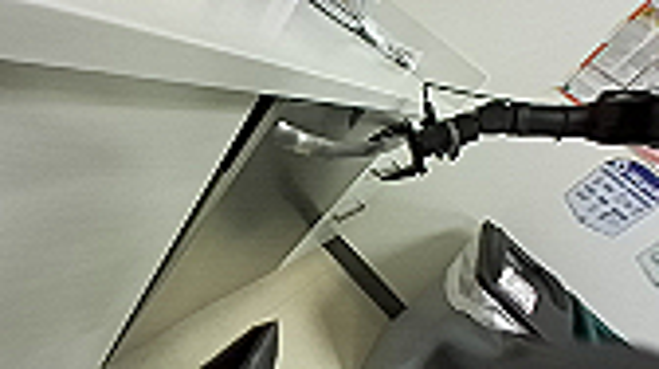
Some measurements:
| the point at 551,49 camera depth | 1.24 m |
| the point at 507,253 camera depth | 1.18 m |
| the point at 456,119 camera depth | 0.74 m |
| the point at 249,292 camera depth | 1.30 m |
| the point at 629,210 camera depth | 1.20 m |
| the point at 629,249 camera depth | 1.22 m |
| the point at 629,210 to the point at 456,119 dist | 0.91 m |
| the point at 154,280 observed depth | 0.66 m |
